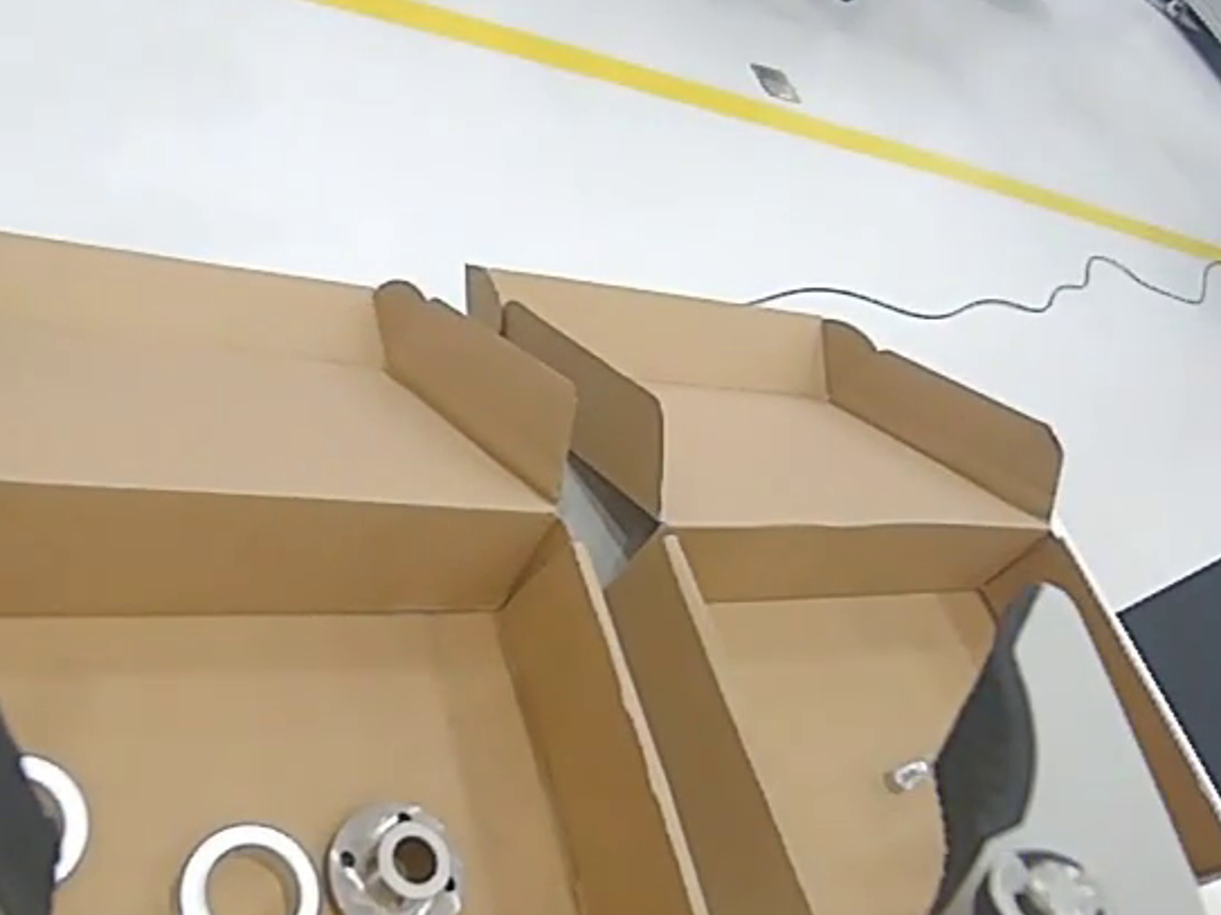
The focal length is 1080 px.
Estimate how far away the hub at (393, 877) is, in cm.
40.1
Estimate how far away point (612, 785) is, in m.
0.43
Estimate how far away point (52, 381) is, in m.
0.47
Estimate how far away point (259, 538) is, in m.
0.42
